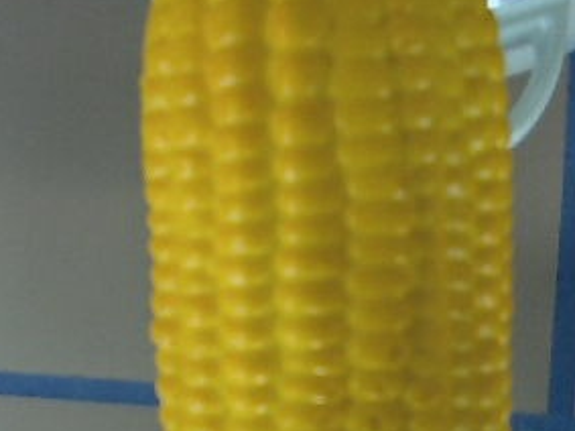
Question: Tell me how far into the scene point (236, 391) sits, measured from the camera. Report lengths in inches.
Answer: 4.5

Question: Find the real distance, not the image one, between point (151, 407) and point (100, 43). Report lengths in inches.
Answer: 5.7

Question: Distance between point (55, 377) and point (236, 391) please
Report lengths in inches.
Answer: 11.1

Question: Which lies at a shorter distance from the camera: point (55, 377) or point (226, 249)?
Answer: point (226, 249)

